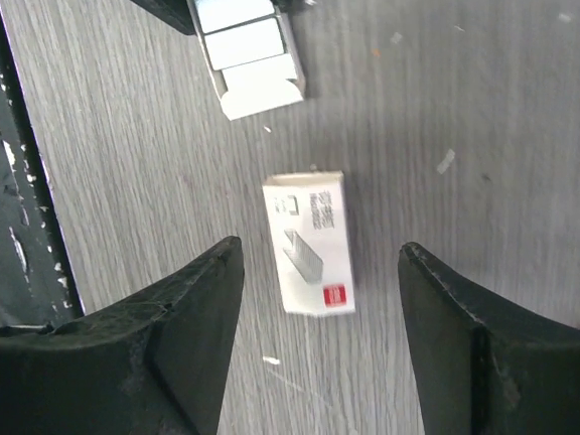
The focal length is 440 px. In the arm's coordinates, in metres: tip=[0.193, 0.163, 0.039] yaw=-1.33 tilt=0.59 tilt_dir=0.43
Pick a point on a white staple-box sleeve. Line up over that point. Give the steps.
White staple-box sleeve: pixel (309, 244)
Spot straight below the gripper: (324, 235)
Gap right in the image ≈ -0.006 m
Gap up in the image ≈ -0.004 m
Image right, in the arm's axes = (cos(yaw), sin(yaw)) = (cos(-1.33), sin(-1.33)) = (0.238, -0.971)
Image up, in the arm's axes = (-sin(yaw), cos(yaw)) = (0.971, 0.238)
Move = gap right × image right + gap up × image up = -0.006 × (0.238, -0.971) + (-0.004) × (0.971, 0.238) = (-0.005, 0.005) m
Target = tip + move = (0.193, 0.163) + (-0.005, 0.005) = (0.188, 0.168) m
Length of the move = √((-0.005)² + 0.005²) = 0.007 m
Lined up to begin with (within 0.02 m)? 0.007 < 0.02, so yes
